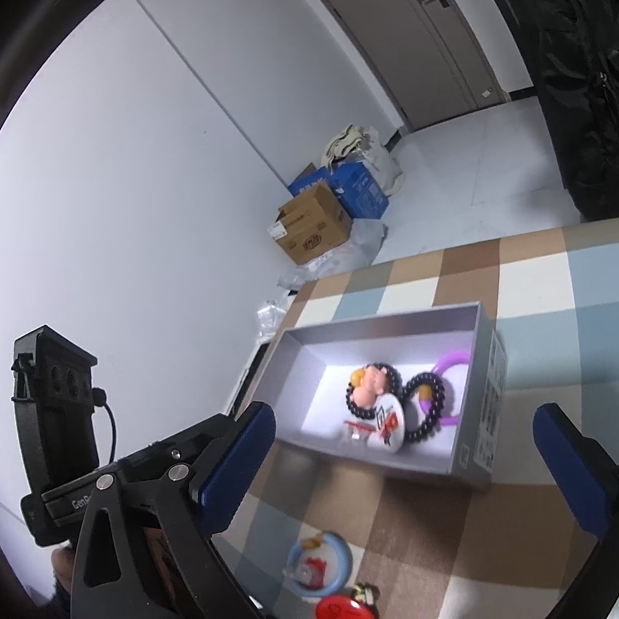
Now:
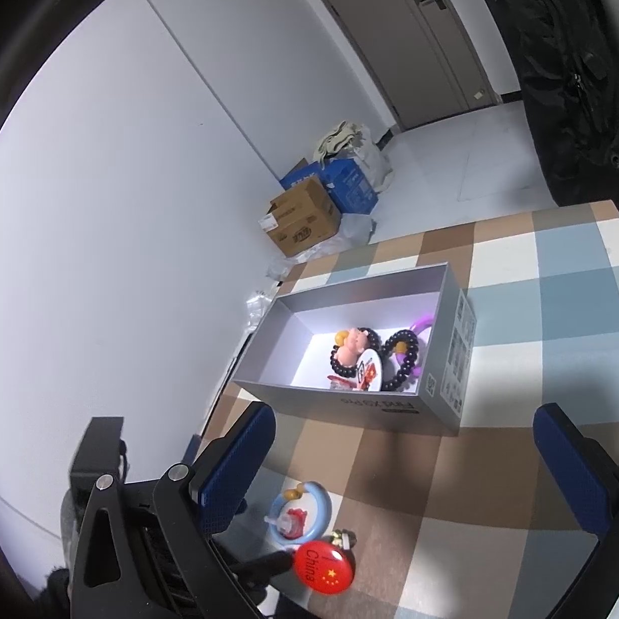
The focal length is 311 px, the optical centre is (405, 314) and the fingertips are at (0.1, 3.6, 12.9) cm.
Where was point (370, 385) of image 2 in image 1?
[391, 435]
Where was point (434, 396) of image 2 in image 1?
[468, 466]
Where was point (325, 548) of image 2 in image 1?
[348, 602]
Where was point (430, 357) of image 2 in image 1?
[463, 421]
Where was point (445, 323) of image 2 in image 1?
[479, 377]
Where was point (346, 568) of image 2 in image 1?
out of view
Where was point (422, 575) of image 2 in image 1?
out of view
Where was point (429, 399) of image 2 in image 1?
[463, 470]
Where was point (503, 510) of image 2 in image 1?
[534, 569]
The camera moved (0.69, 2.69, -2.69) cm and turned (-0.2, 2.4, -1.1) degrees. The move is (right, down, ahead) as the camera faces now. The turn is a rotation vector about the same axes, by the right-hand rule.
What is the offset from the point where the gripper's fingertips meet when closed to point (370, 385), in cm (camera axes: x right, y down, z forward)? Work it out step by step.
In image 1: (391, 435)
Lens distortion: too large to triangulate
Depth by eye ≈ 22.2 cm
Right of the camera ≈ -2.6 cm
Down from the camera ≈ 5.2 cm
Offset = (right, down, depth) - fingertips = (-2.6, 5.2, 22.2) - (0.1, 3.6, 12.9) = (-2.7, 1.6, 9.3) cm
Would closing now pinch that exact spot? no
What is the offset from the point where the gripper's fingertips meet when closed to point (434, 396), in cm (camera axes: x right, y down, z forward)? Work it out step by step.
In image 1: (468, 466)
Lens distortion: too large to triangulate
Depth by eye ≈ 15.9 cm
Right of the camera = (x - centre x) × depth / focal length = (434 - 405) × 15.9 / 311 = 1.5 cm
Down from the camera = (y - centre y) × depth / focal length = (396 - 314) × 15.9 / 311 = 4.2 cm
Offset = (right, down, depth) - fingertips = (1.5, 4.2, 15.9) - (0.1, 3.6, 12.9) = (1.4, 0.6, 3.0) cm
Would closing now pinch that exact spot? no
